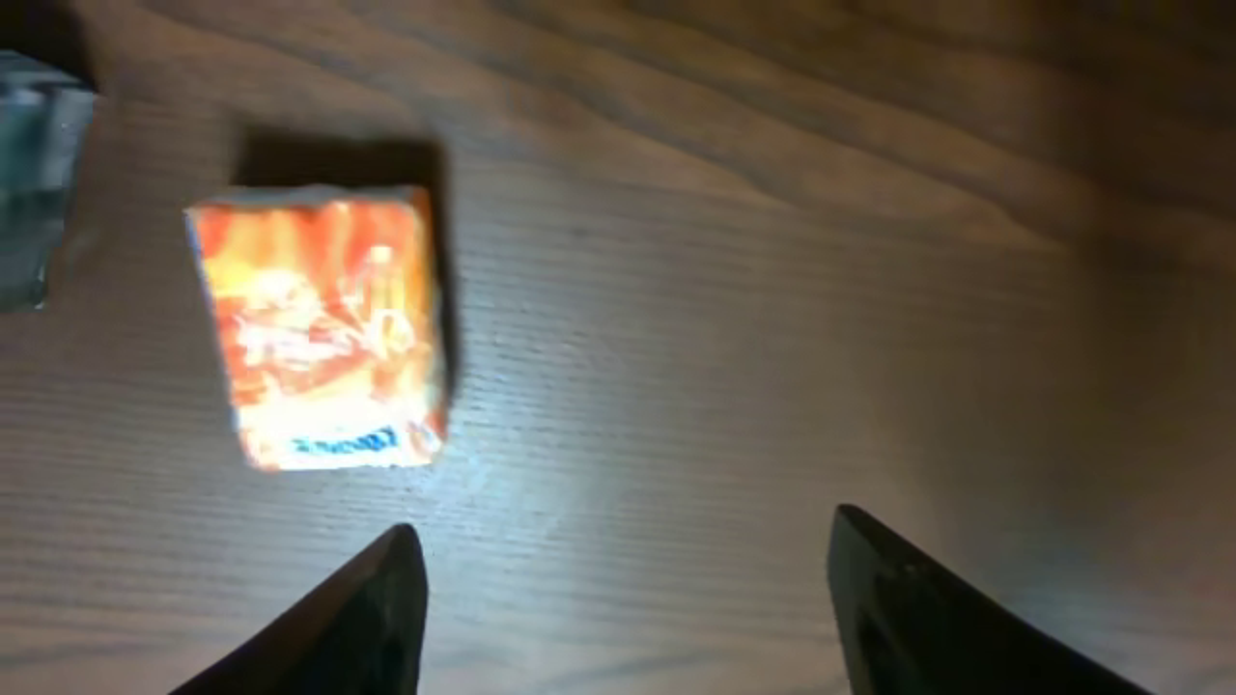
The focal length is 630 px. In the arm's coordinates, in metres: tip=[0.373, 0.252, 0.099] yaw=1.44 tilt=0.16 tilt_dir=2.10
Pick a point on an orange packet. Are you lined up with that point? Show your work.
Orange packet: at (315, 253)
Where the gripper would land: (570, 346)
Offset right in the picture ~ -0.061 m
Offset up in the picture ~ 0.036 m
Picture right, in the arm's axes = (cos(yaw), sin(yaw)) = (cos(1.44), sin(1.44)) = (0.130, 0.991)
Picture up, in the arm's axes = (-sin(yaw), cos(yaw)) = (-0.991, 0.130)
Move = offset right * picture right + offset up * picture up = -0.061 * (0.130, 0.991) + 0.036 * (-0.991, 0.130) = (-0.044, -0.056) m
Goal = tip + move = (0.373, 0.252) + (-0.044, -0.056) = (0.329, 0.196) m
Distance to move = sqrt((-0.044)**2 + (-0.056)**2) = 0.071 m
Lined up (within 0.02 m)? 0.071 >= 0.02, so no
